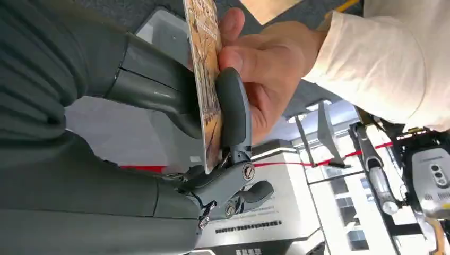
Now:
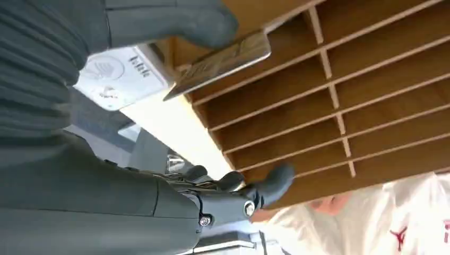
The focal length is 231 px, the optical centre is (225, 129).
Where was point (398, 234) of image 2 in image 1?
out of view
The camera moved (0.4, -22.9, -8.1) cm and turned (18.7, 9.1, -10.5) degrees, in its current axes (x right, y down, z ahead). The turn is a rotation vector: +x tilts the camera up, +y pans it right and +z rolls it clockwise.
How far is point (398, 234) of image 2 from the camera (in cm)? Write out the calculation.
Same point in image 1: out of view, so can't triangulate
Depth ≈ 57.4 cm
